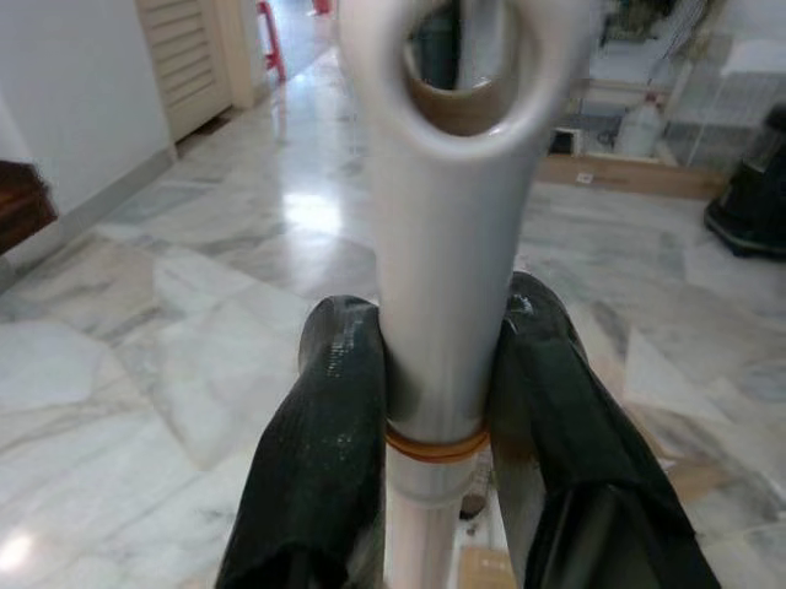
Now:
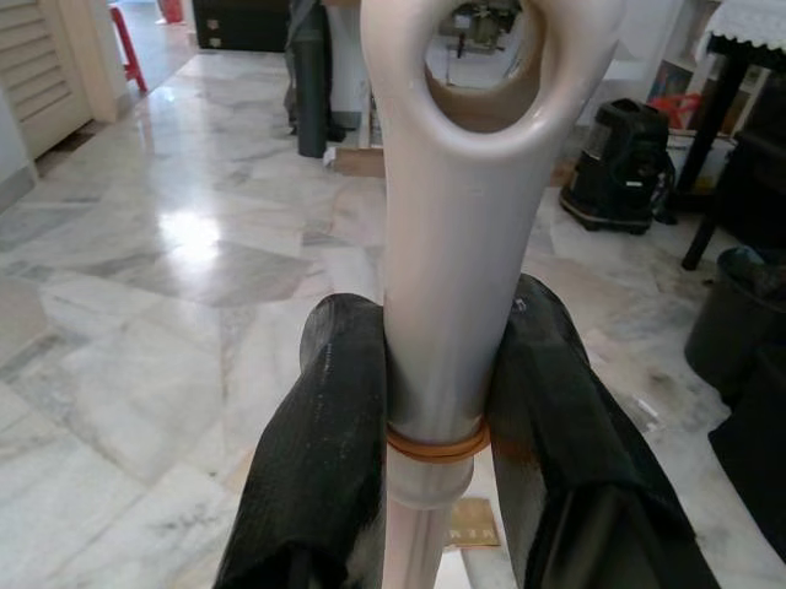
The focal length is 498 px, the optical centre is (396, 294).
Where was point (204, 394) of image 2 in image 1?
[274, 385]
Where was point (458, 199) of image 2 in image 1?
moved
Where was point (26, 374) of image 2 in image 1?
[127, 341]
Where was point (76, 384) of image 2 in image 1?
[165, 357]
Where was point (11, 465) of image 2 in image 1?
[98, 424]
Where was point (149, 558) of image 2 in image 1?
[190, 543]
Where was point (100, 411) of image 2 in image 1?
[178, 387]
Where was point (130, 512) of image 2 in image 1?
[184, 492]
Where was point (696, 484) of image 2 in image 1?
out of view
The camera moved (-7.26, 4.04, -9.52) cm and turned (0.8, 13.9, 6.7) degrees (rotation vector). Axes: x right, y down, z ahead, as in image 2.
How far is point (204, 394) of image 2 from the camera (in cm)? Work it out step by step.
Same point in image 1: (274, 385)
Lens distortion: small
Without the rotation = (274, 385) rotated by (-0.8, -13.9, -6.7) degrees = (148, 424)
Shift in x = 148 - 204 = -56 px
Pixels from centre = 148 - 396 = -248 px
Depth = (focal length · move right - pixels from centre · move ahead) / shift = (498 · (-7.26) - (-248) · (-9.52)) / (-56) = (-3615.48 - 2360.96) / (-56) = -5976.44 / (-56) = 106.7 cm
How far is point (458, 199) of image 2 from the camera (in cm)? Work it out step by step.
Same point in image 1: it moved, so can't triangulate
Depth by eye ≈ 6.3 cm
